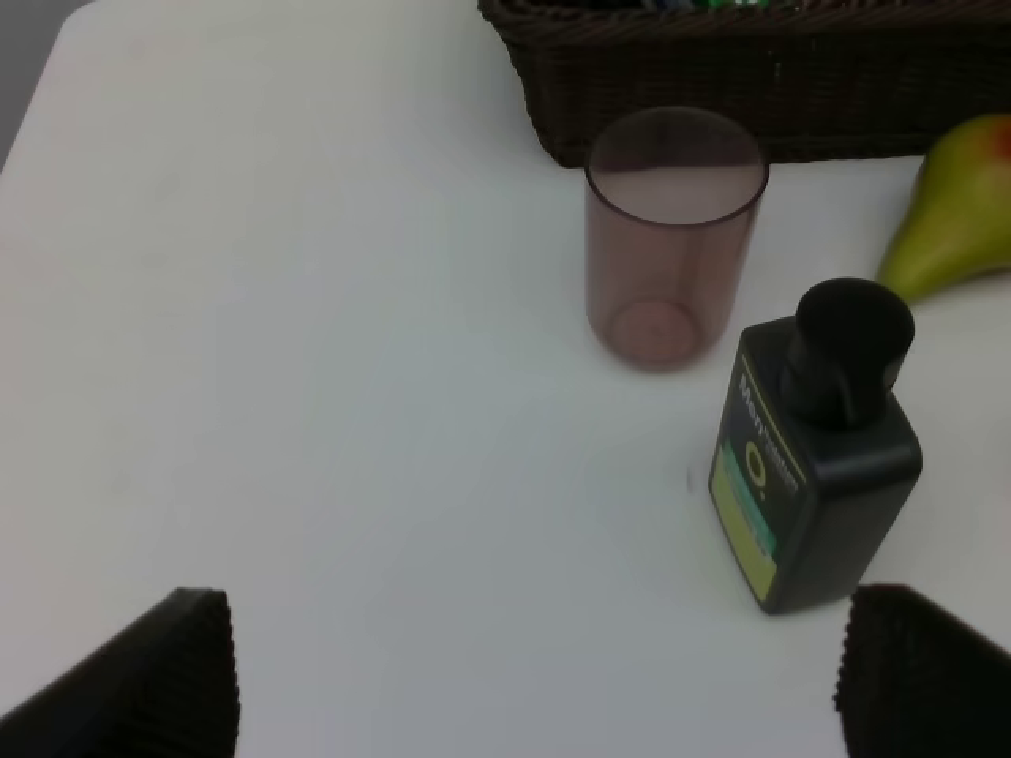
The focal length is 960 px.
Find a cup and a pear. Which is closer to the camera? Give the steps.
Cup: at (676, 236), depth ≈ 33.7 cm
Pear: at (954, 213), depth ≈ 39.9 cm
Depths: 33.7 < 39.9
Closer: cup
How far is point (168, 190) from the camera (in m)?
0.473
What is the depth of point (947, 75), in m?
0.427
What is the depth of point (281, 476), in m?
0.384
